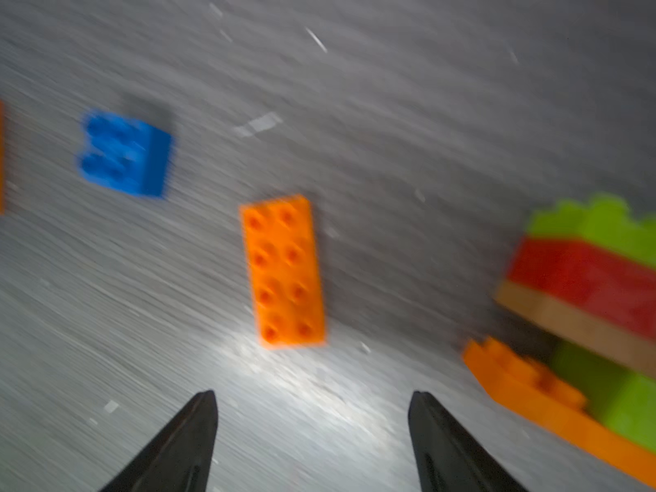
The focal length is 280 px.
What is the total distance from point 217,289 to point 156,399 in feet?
0.24

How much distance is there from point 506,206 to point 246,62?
13.5 centimetres

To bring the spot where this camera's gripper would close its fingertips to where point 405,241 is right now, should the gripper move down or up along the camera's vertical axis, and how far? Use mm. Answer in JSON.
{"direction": "up", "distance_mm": 53}

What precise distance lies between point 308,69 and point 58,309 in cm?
19.4

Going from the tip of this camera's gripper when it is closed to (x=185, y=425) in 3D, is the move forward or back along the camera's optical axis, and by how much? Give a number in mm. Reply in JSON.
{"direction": "back", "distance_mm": 22}

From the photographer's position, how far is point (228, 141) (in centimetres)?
13.8

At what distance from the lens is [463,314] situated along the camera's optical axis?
124 millimetres

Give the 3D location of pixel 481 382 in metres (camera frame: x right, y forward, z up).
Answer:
(0.057, 0.105, -0.048)

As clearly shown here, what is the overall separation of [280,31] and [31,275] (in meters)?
0.20

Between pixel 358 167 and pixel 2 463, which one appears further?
pixel 2 463

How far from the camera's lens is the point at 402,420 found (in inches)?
5.17

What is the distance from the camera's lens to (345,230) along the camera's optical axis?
131 millimetres

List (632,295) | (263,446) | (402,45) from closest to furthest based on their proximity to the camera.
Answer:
(632,295), (402,45), (263,446)

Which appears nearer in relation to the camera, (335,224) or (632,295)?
(632,295)

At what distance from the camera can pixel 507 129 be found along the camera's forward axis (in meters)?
0.12

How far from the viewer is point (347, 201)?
0.13 m

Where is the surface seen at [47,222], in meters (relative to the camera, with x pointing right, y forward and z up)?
(-0.168, 0.159, 0.013)

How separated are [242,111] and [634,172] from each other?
168mm

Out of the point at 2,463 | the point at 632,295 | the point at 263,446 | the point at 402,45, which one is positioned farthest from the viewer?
the point at 2,463

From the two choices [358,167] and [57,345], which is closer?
[358,167]

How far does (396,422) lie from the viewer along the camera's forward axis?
0.433 ft

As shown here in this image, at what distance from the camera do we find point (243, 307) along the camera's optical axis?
0.465ft

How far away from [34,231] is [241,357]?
14.7 centimetres

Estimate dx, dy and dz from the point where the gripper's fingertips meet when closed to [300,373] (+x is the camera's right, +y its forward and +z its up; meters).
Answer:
(-0.012, 0.044, -0.009)

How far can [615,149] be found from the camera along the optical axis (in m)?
0.11

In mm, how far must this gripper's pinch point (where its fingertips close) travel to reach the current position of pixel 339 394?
45

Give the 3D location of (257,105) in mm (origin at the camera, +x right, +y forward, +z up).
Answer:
(-35, 135, 64)
